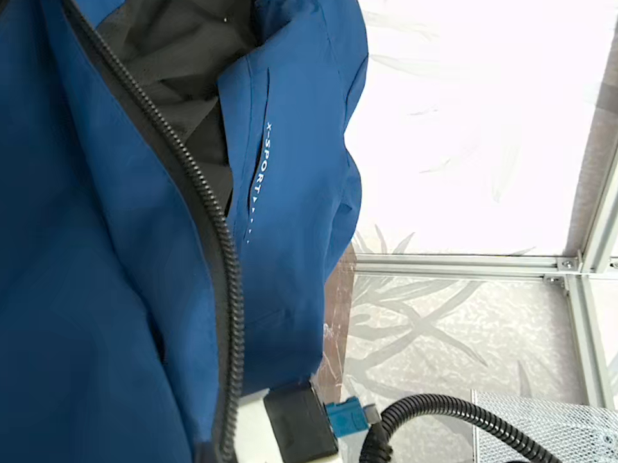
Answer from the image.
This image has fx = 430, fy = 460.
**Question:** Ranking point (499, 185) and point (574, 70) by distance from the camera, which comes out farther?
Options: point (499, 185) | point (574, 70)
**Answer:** point (499, 185)

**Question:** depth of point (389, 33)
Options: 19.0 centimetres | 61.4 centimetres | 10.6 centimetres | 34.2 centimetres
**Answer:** 61.4 centimetres

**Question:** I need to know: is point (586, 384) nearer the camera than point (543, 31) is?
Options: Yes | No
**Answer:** No

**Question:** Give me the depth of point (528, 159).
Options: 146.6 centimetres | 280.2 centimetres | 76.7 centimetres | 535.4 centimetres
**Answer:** 76.7 centimetres

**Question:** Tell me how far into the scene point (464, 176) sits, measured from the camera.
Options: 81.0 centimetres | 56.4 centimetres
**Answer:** 81.0 centimetres

